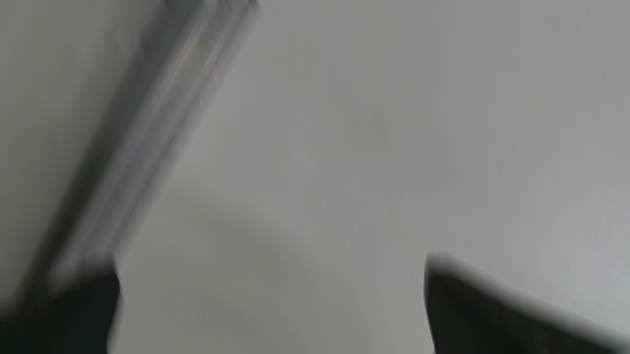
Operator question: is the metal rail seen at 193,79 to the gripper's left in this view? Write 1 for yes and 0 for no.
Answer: 1
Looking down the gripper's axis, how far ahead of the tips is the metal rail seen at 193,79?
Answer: Roughly 208 millimetres.
